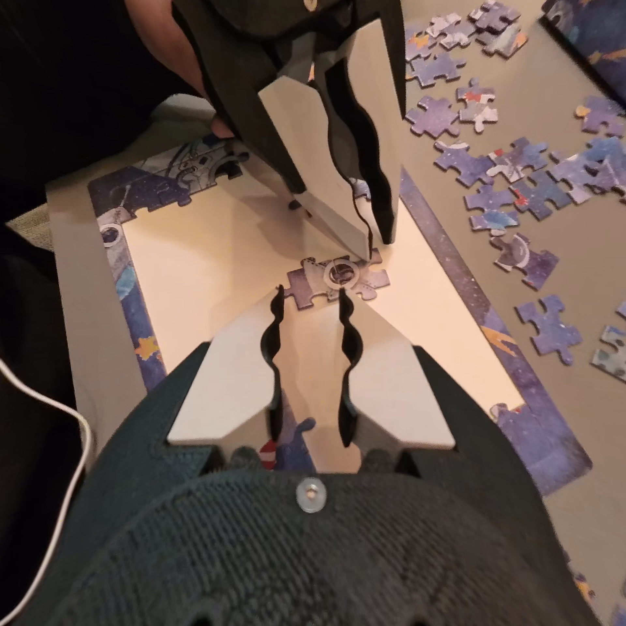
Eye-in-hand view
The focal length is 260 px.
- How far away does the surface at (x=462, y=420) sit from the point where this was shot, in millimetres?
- 68mm
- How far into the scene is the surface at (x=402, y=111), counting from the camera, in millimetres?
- 133mm
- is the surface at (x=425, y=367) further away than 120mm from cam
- no
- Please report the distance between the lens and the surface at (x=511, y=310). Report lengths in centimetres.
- 16.5cm
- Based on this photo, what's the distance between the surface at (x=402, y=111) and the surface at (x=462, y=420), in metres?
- 0.146m
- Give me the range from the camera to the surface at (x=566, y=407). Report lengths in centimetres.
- 15.1cm
